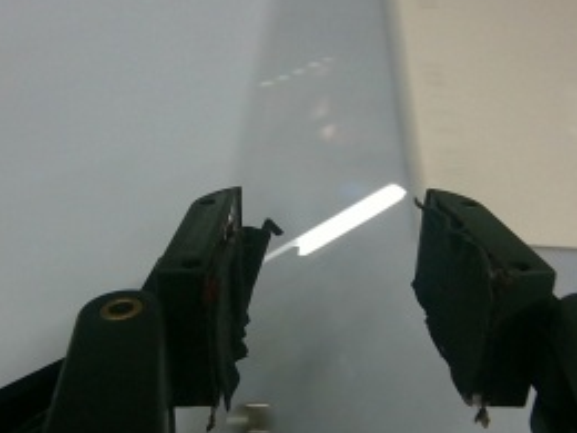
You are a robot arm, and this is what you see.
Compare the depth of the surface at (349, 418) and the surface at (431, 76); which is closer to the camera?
the surface at (349, 418)

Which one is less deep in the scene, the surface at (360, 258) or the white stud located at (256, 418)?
the white stud located at (256, 418)

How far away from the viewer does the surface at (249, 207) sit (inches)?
approximately 6.7in

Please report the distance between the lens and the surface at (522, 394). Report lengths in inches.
approximately 3.0in

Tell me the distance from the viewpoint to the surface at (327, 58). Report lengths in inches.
approximately 8.5in

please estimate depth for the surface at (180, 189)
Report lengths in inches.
approximately 6.8in

